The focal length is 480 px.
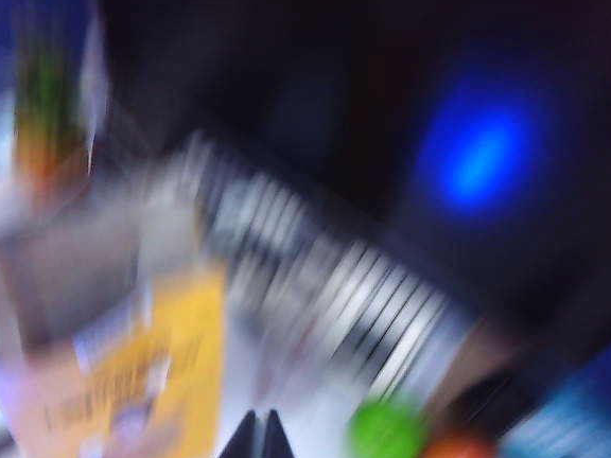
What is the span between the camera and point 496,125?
35.8 cm

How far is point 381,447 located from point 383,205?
0.250 meters

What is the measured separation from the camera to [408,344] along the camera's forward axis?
577mm

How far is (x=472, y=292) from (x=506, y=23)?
25.3 centimetres

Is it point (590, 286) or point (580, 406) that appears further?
point (580, 406)

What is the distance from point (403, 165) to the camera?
1.418 feet

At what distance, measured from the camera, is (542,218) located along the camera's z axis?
38.4 cm

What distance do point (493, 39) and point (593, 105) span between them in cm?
7.7

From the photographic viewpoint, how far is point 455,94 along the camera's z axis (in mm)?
363

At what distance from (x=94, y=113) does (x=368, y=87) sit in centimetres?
40.4

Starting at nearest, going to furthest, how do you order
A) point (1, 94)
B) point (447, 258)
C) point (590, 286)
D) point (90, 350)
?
1. point (90, 350)
2. point (590, 286)
3. point (447, 258)
4. point (1, 94)

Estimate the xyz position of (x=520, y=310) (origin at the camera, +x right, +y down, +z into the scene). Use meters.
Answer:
(0.201, 0.076, 0.453)

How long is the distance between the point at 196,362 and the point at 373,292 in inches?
11.77

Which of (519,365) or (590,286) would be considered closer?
(590,286)

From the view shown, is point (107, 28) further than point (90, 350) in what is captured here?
Yes

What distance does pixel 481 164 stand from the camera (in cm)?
38.6

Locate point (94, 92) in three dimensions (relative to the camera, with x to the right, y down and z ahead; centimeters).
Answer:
(-26.9, -17.4, 62.1)

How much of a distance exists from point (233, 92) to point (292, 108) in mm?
75

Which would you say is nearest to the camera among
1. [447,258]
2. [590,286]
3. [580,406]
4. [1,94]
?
[590,286]

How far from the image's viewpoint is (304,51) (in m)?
0.420

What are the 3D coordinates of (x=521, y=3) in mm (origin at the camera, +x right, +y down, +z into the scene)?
(134, -139, 300)

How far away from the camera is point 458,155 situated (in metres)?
0.393

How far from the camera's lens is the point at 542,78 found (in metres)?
0.320
